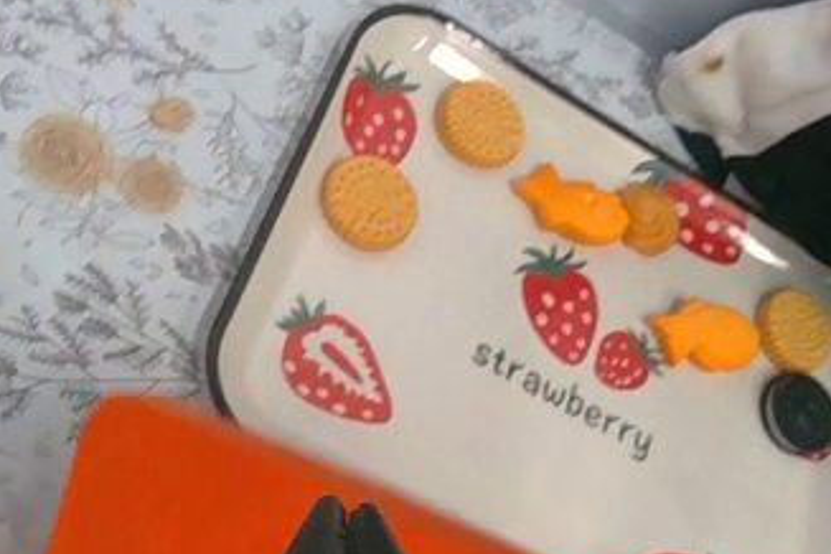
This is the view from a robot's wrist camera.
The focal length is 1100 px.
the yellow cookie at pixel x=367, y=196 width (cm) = 4.9
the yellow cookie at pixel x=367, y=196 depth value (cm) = 53.3
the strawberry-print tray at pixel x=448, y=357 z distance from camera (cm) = 53.3
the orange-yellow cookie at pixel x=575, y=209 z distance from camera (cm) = 57.6
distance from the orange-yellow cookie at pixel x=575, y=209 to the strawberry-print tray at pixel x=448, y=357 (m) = 0.114
